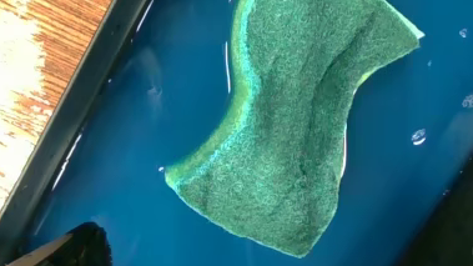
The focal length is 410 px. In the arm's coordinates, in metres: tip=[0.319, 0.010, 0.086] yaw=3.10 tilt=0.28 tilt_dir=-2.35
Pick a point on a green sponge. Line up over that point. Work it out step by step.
Green sponge: pixel (320, 31)
Where the gripper would land: (257, 142)
Offset right in the image ≈ 0.024 m
Offset up in the image ≈ 0.044 m
Image right, in the arm's axes = (cos(yaw), sin(yaw)) = (cos(3.10), sin(3.10)) = (-0.999, 0.042)
Image up, in the arm's axes = (-sin(yaw), cos(yaw)) = (-0.042, -0.999)
Move = offset right · image right + offset up · image up = 0.024 · (-0.999, 0.042) + 0.044 · (-0.042, -0.999) = (-0.026, -0.043) m
Goal = tip + move = (0.319, 0.010) + (-0.026, -0.043) = (0.293, -0.033) m
Distance to move = √((-0.026)² + (-0.043)²) = 0.050 m
Already lined up (within 0.02 m)? 0.050 ≥ 0.02, so no
